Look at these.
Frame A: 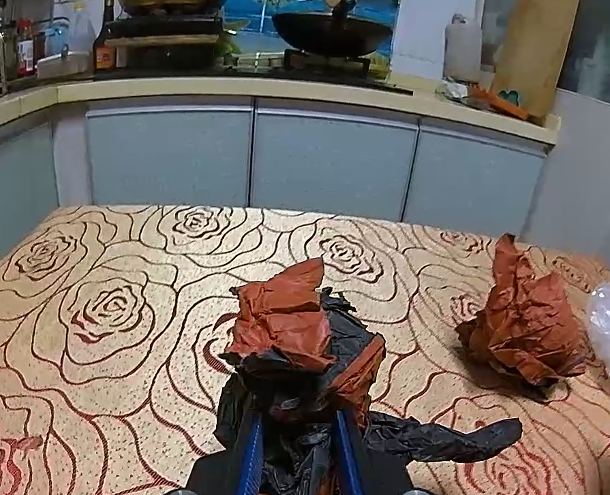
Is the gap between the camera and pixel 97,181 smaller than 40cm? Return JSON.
{"result": false}
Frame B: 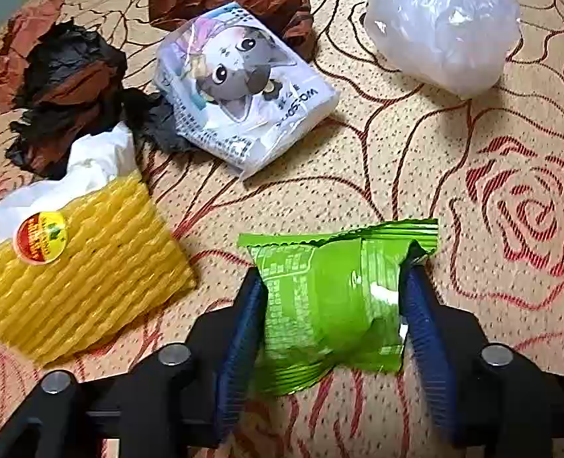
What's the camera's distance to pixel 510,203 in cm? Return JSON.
{"result_cm": 13.3}
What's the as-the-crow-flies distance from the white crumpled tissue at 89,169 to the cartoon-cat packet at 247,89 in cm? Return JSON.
{"result_cm": 7.0}
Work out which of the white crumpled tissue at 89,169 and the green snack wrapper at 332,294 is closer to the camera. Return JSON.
{"result": "green snack wrapper"}
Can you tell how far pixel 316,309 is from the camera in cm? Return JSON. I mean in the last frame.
{"result_cm": 10.9}
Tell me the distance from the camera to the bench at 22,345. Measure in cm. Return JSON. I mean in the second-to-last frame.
{"result_cm": 21.2}
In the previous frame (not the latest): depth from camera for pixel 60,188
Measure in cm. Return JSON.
{"result_cm": 84.3}
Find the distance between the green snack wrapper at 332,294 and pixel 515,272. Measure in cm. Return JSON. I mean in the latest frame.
{"result_cm": 6.4}
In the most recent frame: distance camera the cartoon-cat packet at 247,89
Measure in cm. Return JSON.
{"result_cm": 15.7}
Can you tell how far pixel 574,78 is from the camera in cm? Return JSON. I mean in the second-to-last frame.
{"result_cm": 85.0}
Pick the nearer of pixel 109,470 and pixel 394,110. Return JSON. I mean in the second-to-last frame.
{"result": "pixel 109,470"}
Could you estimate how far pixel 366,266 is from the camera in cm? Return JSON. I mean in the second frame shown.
{"result_cm": 11.0}
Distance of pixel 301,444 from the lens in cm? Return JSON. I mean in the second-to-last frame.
{"result_cm": 10.2}
